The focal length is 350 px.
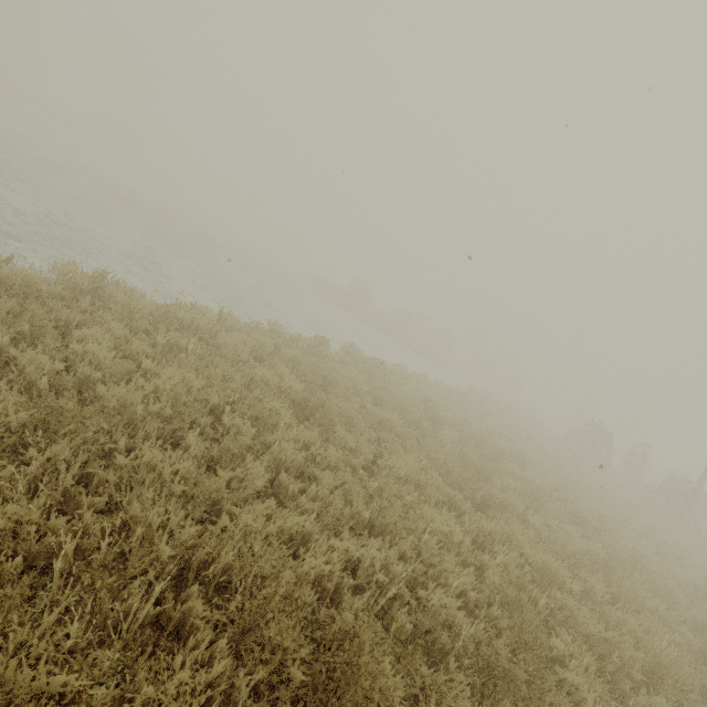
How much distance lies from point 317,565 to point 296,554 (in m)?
0.34

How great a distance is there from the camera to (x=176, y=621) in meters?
2.54

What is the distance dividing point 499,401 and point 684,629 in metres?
19.8

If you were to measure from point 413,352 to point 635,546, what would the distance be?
19.7 metres

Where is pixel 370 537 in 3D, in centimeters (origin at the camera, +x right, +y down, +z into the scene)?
(23, 246, 472)

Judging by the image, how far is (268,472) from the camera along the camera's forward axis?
444 cm

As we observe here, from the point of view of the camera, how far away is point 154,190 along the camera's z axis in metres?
31.8

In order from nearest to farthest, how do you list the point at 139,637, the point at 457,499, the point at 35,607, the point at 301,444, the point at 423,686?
1. the point at 35,607
2. the point at 139,637
3. the point at 423,686
4. the point at 301,444
5. the point at 457,499

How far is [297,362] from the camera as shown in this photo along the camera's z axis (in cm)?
775

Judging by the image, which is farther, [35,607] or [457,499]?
[457,499]

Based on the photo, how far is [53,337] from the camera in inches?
164

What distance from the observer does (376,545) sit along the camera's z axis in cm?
391

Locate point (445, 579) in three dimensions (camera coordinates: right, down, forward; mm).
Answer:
(1096, 2684, 4199)

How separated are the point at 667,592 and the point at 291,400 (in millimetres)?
9086

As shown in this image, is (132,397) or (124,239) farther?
(124,239)

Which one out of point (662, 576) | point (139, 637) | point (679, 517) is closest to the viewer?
point (139, 637)

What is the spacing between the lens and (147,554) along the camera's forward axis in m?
2.71

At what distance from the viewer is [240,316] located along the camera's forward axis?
11.1 m

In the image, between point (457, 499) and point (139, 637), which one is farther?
point (457, 499)

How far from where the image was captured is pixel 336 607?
3.40 metres

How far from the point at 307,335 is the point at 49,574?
38.8 ft
